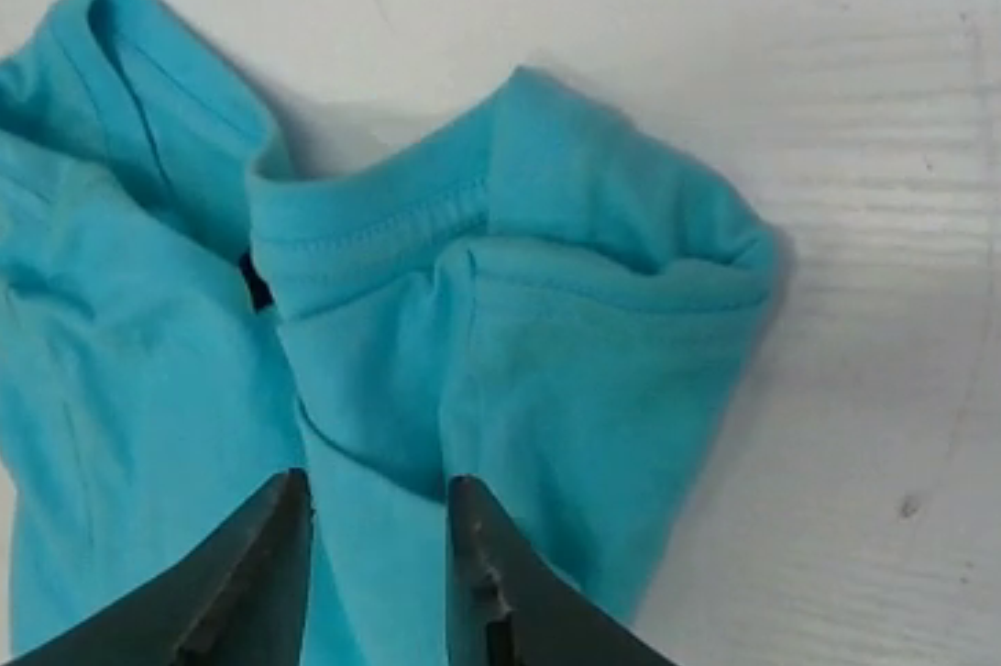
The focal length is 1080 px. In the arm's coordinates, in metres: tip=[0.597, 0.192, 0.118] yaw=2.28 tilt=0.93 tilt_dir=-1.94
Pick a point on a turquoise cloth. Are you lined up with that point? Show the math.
Turquoise cloth: at (521, 306)
Where the gripper would land if lowered vertically: (612, 424)
Error right in the picture ≈ -0.016 m
Error up in the picture ≈ 0.024 m
Picture right, in the arm's axes = (cos(yaw), sin(yaw)) = (cos(2.28), sin(2.28)) = (-0.651, 0.759)
Picture up, in the arm's axes = (-sin(yaw), cos(yaw)) = (-0.759, -0.651)
Move = error right × picture right + error up × picture up = -0.016 × (-0.651, 0.759) + 0.024 × (-0.759, -0.651) = (-0.008, -0.028) m
Target = tip + move = (0.597, 0.192) + (-0.008, -0.028) = (0.589, 0.164) m
Distance to move = √((-0.008)² + (-0.028)²) = 0.029 m
Lined up (within 0.02 m)? 0.029 ≥ 0.02, so no
